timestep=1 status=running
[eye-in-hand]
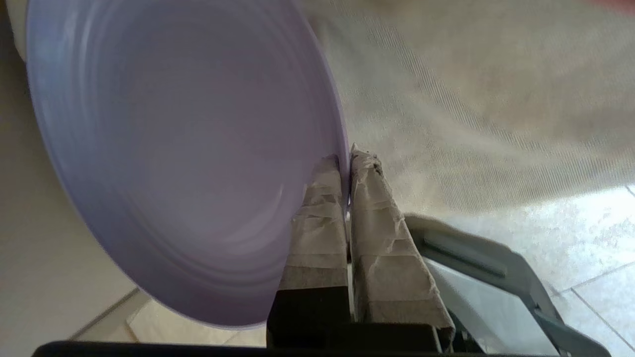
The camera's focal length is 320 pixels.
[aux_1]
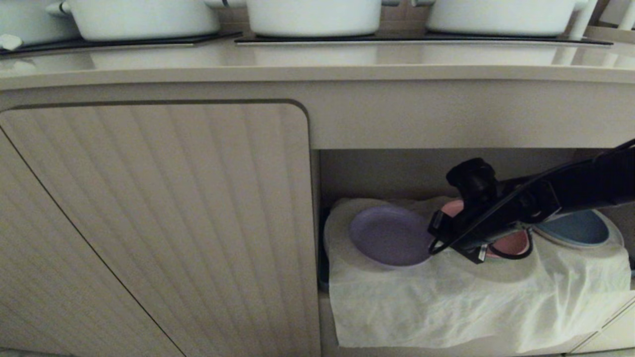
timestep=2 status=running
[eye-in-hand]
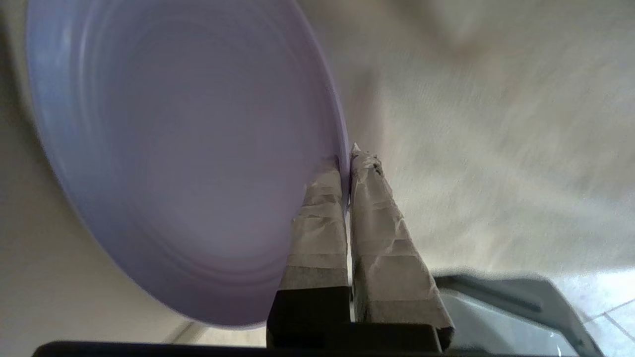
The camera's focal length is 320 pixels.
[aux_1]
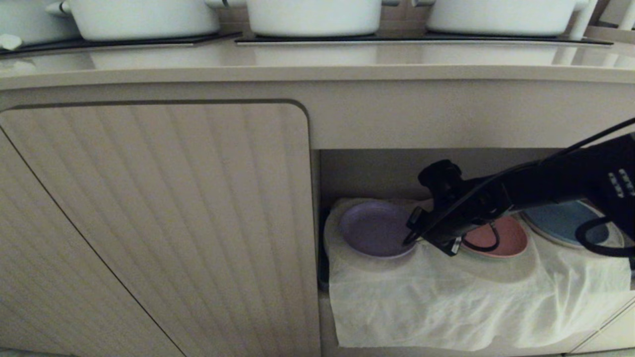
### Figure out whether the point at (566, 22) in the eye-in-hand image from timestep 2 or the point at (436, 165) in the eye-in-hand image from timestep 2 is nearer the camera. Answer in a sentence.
It looks like the point at (566, 22) in the eye-in-hand image from timestep 2 is nearer.

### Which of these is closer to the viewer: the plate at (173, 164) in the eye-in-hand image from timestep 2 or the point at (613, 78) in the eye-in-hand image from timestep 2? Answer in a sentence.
The point at (613, 78) in the eye-in-hand image from timestep 2 is the nearer one.

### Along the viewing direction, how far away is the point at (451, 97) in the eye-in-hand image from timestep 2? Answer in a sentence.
Its depth is about 12.9 cm.

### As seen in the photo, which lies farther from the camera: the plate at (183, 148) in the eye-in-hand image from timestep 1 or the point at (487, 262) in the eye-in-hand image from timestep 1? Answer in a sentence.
The point at (487, 262) in the eye-in-hand image from timestep 1 is further.

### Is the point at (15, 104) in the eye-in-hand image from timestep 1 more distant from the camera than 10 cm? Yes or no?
Yes.

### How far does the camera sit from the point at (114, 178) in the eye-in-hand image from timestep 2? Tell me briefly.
21.3 cm, roughly.

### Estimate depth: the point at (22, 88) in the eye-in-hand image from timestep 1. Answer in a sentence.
Its depth is about 25.8 cm.

